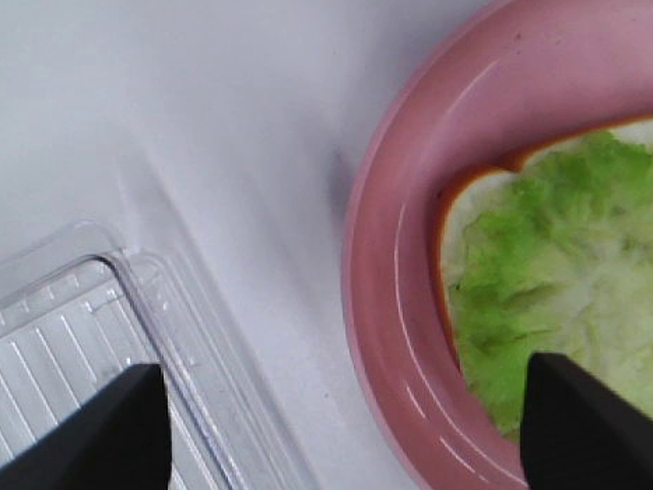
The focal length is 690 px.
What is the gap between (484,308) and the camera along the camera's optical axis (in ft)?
0.752

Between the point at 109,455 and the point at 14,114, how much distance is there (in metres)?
0.206

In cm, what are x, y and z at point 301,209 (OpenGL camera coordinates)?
(-0.9, 1.3, -25.9)

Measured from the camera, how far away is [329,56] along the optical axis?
0.831 feet

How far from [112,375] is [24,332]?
38mm

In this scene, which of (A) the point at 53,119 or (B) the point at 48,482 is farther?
(A) the point at 53,119

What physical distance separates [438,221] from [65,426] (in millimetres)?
165

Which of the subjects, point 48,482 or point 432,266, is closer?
point 48,482

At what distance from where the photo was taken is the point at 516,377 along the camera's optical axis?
0.755ft

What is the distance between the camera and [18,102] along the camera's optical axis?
0.865ft

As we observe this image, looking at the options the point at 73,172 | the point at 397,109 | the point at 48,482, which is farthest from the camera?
the point at 73,172

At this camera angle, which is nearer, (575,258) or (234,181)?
(575,258)

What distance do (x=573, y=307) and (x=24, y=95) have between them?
8.38 inches

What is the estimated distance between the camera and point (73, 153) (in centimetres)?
26.4

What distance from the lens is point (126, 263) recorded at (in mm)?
266

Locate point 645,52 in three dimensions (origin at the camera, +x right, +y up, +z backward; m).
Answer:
(0.111, 0.067, -0.238)

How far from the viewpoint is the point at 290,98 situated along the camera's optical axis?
0.256 meters

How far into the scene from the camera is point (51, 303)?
269mm

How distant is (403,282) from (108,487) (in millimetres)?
166

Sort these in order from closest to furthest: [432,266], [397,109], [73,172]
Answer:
[397,109] → [432,266] → [73,172]

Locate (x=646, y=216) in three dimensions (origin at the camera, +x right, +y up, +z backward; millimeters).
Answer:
(103, 9, -221)

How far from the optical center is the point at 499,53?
23.8 cm
